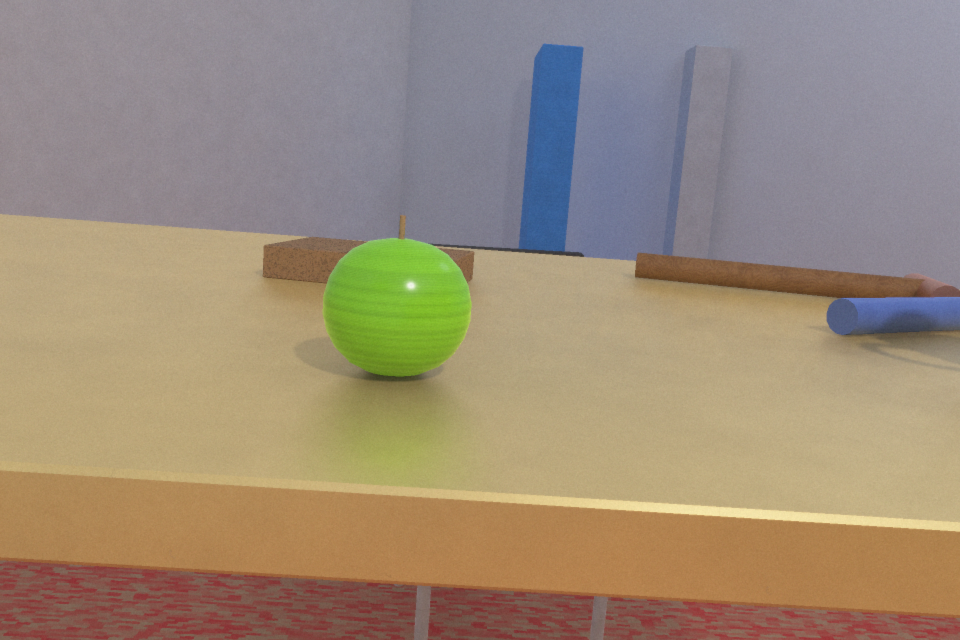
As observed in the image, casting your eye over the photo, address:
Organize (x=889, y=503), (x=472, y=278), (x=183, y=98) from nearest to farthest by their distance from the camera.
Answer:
(x=889, y=503), (x=472, y=278), (x=183, y=98)

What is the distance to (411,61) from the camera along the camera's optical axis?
431.3 centimetres

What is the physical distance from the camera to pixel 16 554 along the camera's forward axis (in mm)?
237

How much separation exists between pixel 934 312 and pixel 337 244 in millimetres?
451

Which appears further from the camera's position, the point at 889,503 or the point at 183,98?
the point at 183,98

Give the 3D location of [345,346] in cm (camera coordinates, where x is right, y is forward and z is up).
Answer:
(-5.6, 34.6, -1.1)

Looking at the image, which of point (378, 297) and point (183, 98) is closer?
point (378, 297)

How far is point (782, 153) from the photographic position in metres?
3.35

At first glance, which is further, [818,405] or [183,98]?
[183,98]

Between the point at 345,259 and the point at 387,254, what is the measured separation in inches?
0.82

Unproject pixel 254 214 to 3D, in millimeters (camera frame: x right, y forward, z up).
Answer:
(-982, 3632, 459)

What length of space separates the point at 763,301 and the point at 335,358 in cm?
45.7

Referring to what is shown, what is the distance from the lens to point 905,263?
3149 mm

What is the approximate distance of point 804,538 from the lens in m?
0.24

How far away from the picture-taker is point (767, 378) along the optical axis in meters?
0.42

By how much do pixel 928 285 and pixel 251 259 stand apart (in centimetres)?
60.0

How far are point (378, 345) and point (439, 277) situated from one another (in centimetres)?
3.7

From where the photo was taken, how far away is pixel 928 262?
3106 mm

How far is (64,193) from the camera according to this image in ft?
9.54

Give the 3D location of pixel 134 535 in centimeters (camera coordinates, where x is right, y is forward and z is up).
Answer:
(-9.8, 23.7, -6.1)

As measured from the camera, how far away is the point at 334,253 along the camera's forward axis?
62.2 centimetres

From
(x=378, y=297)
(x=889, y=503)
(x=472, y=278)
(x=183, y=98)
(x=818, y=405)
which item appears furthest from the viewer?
(x=183, y=98)

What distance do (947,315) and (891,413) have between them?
11.39 inches
